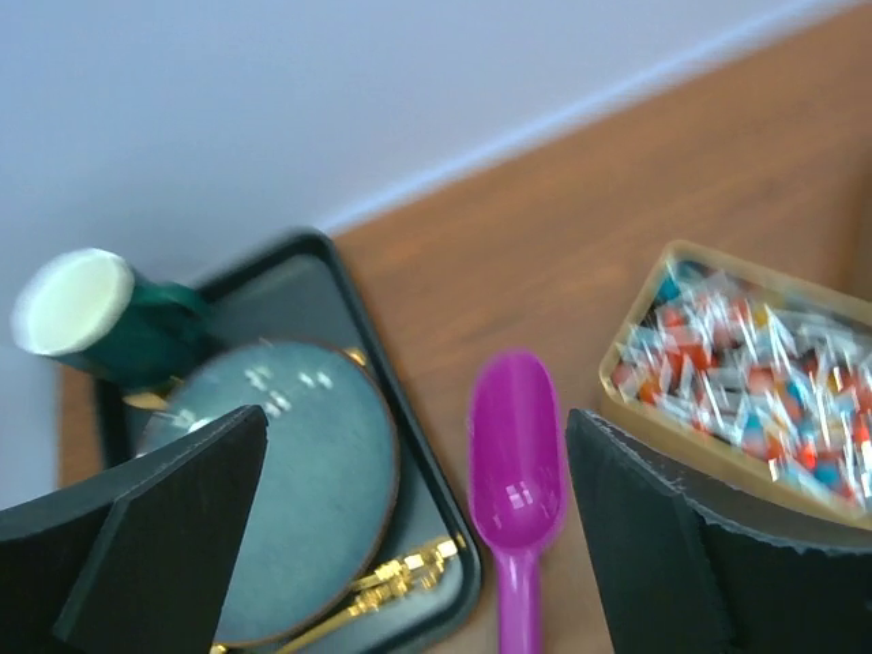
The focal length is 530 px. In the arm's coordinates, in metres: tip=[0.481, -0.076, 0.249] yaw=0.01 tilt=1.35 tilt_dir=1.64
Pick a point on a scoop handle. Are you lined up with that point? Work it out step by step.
Scoop handle: at (515, 568)
Going straight down, the gripper lands at: (513, 528)
Offset right in the image ≈ 0.001 m
Offset up in the image ≈ -0.023 m
Image right, in the arm's axes = (cos(yaw), sin(yaw)) = (cos(0.01), sin(0.01)) = (1.000, 0.010)
Image up, in the arm's axes = (-sin(yaw), cos(yaw)) = (-0.010, 1.000)
Move = offset right × image right + offset up × image up = 0.001 × (1.000, 0.010) + (-0.023) × (-0.010, 1.000) = (0.001, -0.023) m
Target = tip + move = (0.481, -0.076) + (0.001, -0.023) = (0.482, -0.099) m
Length of the move = √(0.001² + (-0.023)²) = 0.023 m
Lined up (within 0.02 m)? 0.023 ≥ 0.02, so no
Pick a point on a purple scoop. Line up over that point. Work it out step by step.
Purple scoop: at (519, 487)
Going straight down, the gripper lands at: (513, 528)
Offset right in the image ≈ 0.004 m
Offset up in the image ≈ 0.027 m
Image right, in the arm's axes = (cos(yaw), sin(yaw)) = (cos(0.01), sin(0.01)) = (1.000, 0.010)
Image up, in the arm's axes = (-sin(yaw), cos(yaw)) = (-0.010, 1.000)
Move = offset right × image right + offset up × image up = 0.004 × (1.000, 0.010) + 0.027 × (-0.010, 1.000) = (0.004, 0.027) m
Target = tip + move = (0.481, -0.076) + (0.004, 0.027) = (0.485, -0.049) m
Length of the move = √(0.004² + 0.027²) = 0.027 m
Lined up to begin with (within 0.02 m)? 0.027 ≥ 0.02, so no
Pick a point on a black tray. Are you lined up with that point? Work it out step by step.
Black tray: at (292, 292)
Going straight down, the gripper lands at: (513, 528)
Offset right in the image ≈ -0.184 m
Offset up in the image ≈ 0.209 m
Image right, in the arm's axes = (cos(yaw), sin(yaw)) = (cos(0.01), sin(0.01)) = (1.000, 0.010)
Image up, in the arm's axes = (-sin(yaw), cos(yaw)) = (-0.010, 1.000)
Move = offset right × image right + offset up × image up = -0.184 × (1.000, 0.010) + 0.209 × (-0.010, 1.000) = (-0.186, 0.207) m
Target = tip + move = (0.481, -0.076) + (-0.186, 0.207) = (0.295, 0.131) m
Length of the move = √((-0.186)² + 0.207²) = 0.278 m
Lined up (within 0.02 m)? 0.278 ≥ 0.02, so no
